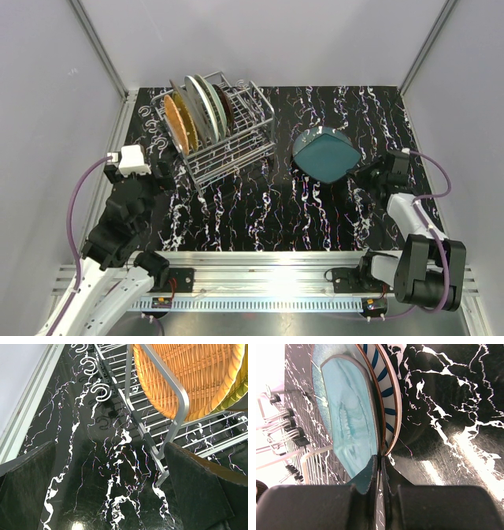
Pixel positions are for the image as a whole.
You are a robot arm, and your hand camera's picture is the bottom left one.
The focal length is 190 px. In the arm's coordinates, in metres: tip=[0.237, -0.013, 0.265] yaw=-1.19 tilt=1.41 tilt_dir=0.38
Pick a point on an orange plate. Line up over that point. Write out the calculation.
Orange plate: at (185, 354)
Where the gripper would land: (112, 501)
Gap right in the image ≈ 0.083 m
Gap up in the image ≈ 0.116 m
Image right, in the arm's axes = (cos(yaw), sin(yaw)) = (cos(-1.19), sin(-1.19)) = (0.372, -0.928)
Image up, in the arm's axes = (-sin(yaw), cos(yaw)) = (0.928, 0.372)
Move = gap right · image right + gap up · image up = 0.083 · (0.372, -0.928) + 0.116 · (0.928, 0.372) = (0.139, -0.034) m
Target = tip + move = (0.237, -0.013) + (0.139, -0.034) = (0.376, -0.047) m
Distance to move = √(0.139² + (-0.034)²) = 0.143 m
Lined up before the move (within 0.02 m)? 0.143 ≥ 0.02, so no
